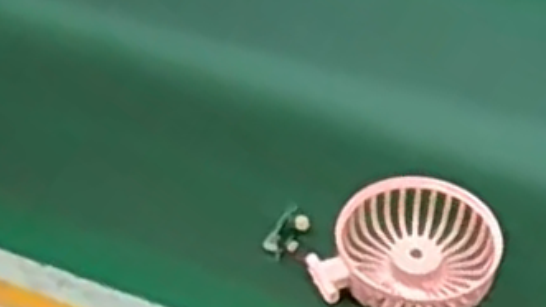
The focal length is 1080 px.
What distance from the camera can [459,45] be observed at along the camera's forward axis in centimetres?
85.7

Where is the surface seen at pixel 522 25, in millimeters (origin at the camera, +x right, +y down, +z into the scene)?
(191, -98, 831)

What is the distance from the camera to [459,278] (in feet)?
1.994

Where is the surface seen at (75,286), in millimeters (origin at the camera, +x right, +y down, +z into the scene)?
(-113, 76, 613)

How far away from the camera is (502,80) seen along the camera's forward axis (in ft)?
2.790

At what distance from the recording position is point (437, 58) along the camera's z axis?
2.848ft

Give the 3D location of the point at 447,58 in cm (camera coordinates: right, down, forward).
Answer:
(14.0, -7.6, 86.5)

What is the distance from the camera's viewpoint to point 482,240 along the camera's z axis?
61.6cm

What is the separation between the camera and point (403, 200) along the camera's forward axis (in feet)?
2.059

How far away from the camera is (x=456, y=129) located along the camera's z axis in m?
0.879

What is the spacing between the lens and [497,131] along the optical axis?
2.837ft

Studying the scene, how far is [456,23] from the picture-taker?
2.797 ft
